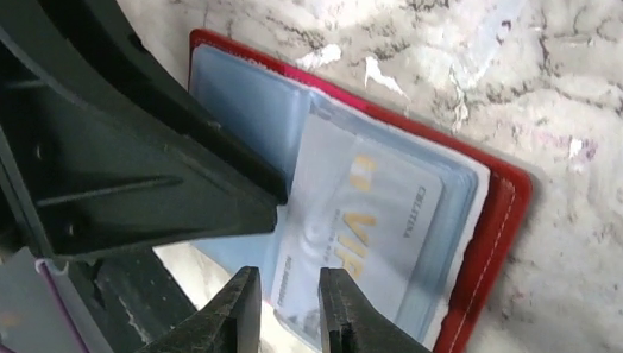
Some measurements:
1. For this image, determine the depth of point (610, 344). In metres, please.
0.132 m.
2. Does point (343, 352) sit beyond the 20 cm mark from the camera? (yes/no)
No.
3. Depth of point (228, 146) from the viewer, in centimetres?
19.2 cm.
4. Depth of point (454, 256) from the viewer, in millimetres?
153 mm.
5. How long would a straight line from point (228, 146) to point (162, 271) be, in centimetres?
14.7 cm.
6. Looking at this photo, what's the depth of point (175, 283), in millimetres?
299 mm.
